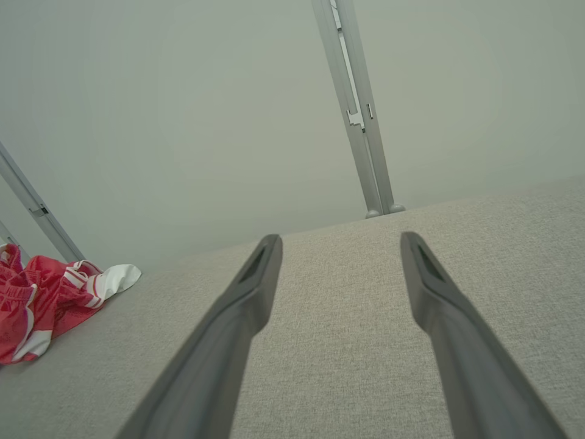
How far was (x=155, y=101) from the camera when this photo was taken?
76.9 centimetres

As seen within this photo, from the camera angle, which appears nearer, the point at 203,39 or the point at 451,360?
the point at 451,360

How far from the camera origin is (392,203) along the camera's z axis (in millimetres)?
761

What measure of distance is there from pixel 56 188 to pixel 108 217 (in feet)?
0.57

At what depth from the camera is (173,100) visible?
757 mm

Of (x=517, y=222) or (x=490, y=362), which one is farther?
(x=517, y=222)

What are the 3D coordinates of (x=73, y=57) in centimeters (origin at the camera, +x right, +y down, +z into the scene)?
(-52.4, -39.0, 76.1)

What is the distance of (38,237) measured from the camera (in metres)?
1.01

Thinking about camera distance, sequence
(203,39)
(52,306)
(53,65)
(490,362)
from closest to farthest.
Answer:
(490,362) → (52,306) → (203,39) → (53,65)

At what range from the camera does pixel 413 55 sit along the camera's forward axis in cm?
60.0

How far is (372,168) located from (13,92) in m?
0.96

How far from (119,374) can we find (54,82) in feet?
2.63

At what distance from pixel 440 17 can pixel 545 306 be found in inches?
23.23

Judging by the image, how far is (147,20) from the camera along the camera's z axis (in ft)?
2.25

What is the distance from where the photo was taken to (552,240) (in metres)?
0.28

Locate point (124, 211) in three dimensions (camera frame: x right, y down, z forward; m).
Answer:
(-0.496, -0.022, 0.951)

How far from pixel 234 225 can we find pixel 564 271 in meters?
0.77

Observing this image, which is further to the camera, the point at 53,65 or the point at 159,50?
the point at 53,65

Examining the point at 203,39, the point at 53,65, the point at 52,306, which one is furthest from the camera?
the point at 53,65

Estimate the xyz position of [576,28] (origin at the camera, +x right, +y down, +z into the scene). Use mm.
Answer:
(555, -379, 501)

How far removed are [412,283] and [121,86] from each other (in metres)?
0.89

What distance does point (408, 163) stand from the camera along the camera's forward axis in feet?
2.31

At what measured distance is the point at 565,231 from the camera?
11.32 inches
